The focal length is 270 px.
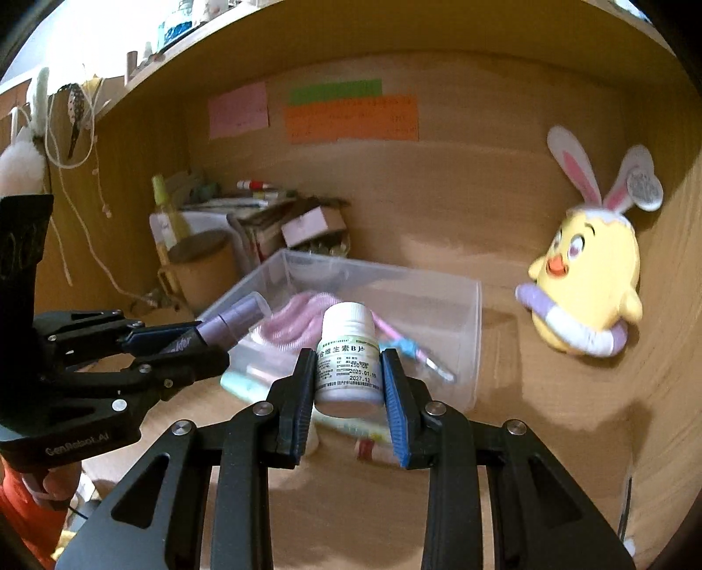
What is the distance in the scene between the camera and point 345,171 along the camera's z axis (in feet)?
1.261

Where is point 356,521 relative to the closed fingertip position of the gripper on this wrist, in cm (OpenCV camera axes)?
(0.6, 14.0, 2.1)

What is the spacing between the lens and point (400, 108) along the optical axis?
30.2 cm

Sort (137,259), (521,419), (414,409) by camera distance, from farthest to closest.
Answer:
(137,259)
(521,419)
(414,409)

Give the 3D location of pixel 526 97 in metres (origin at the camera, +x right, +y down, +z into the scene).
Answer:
(0.232, -0.248, 0.222)

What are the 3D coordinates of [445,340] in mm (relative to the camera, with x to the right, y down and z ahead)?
(118, 60, 305)

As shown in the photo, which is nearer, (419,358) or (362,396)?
(362,396)

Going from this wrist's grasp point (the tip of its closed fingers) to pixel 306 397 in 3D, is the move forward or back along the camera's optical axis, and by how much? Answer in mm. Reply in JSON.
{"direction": "back", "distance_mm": 40}

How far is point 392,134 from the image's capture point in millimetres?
329

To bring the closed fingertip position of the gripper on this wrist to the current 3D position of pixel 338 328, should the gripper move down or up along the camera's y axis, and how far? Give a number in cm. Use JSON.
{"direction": "up", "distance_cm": 2.0}

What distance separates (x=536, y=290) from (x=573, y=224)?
0.091 m

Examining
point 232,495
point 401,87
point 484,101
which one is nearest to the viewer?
point 232,495

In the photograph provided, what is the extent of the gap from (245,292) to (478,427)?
11.19 inches

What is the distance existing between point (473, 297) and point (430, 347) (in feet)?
0.248

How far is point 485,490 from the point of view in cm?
15.6

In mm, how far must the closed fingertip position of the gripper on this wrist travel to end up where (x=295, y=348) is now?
138

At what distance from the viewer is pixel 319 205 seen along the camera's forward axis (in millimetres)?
378

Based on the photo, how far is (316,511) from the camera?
15.9 centimetres

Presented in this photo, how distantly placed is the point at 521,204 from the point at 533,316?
0.157 m

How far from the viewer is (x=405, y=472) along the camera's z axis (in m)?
0.184

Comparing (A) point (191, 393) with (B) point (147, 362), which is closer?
(B) point (147, 362)

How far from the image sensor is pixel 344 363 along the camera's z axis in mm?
107

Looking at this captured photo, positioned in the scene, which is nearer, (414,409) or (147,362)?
(414,409)

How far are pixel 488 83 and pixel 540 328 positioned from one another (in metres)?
0.316

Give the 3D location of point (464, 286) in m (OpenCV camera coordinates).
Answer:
(0.131, -0.005, 0.281)

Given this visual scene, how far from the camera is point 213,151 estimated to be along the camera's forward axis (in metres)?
0.437

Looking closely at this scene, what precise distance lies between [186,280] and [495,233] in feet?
1.424
